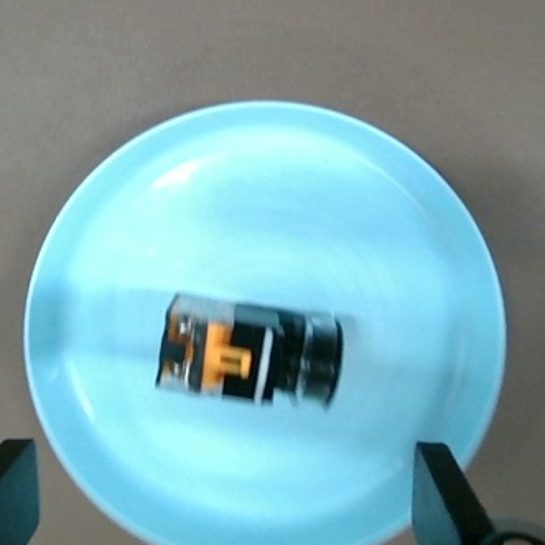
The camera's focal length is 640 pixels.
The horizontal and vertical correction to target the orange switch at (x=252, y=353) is 0.2 in right and 0.5 in up.
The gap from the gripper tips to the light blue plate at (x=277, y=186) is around 4.8 in.
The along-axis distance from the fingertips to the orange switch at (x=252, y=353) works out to 2.7 in.
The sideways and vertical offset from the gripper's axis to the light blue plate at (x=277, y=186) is 0.6 in right and 2.9 in up.
